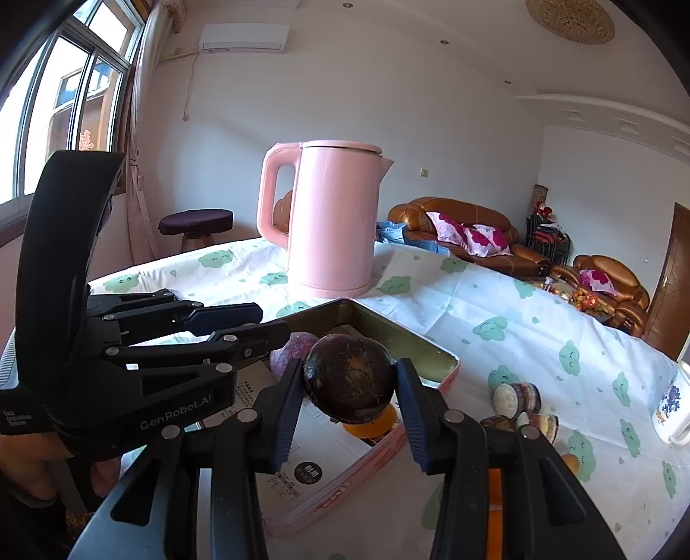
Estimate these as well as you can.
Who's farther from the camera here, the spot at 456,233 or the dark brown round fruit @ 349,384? the spot at 456,233
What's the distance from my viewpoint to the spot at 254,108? 180 centimeters
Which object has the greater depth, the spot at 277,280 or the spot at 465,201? the spot at 465,201
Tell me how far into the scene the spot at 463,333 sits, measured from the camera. 34 centimeters
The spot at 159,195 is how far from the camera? 179 centimeters
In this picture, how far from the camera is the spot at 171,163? 172 centimeters
